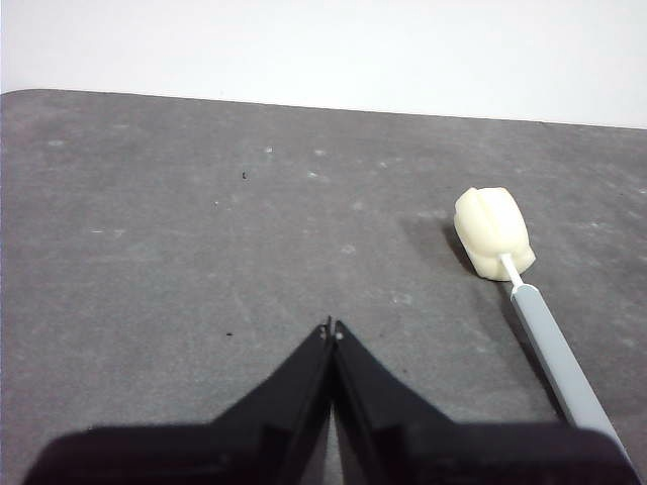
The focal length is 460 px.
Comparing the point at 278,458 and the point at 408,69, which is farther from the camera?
the point at 408,69

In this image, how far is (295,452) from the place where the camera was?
0.258 ft

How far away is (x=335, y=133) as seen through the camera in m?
0.645

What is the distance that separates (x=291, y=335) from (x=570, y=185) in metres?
0.451

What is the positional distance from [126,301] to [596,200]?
0.521m

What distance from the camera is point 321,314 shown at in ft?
1.041

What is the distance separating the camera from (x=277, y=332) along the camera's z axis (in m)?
0.298

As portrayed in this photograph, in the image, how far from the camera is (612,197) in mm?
561

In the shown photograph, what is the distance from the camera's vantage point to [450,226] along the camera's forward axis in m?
0.452

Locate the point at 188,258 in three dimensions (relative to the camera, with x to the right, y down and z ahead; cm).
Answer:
(-11.1, 1.2, 35.7)

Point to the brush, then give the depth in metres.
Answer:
(516, 288), 0.333 metres

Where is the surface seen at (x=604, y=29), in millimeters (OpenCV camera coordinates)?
(424, -332, 715)

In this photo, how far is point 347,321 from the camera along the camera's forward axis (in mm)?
313

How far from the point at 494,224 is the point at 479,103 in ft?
1.503

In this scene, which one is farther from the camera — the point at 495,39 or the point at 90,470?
the point at 495,39

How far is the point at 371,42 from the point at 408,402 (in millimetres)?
680

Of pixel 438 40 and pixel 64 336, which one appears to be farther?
pixel 438 40

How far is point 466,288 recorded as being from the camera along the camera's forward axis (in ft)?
1.198
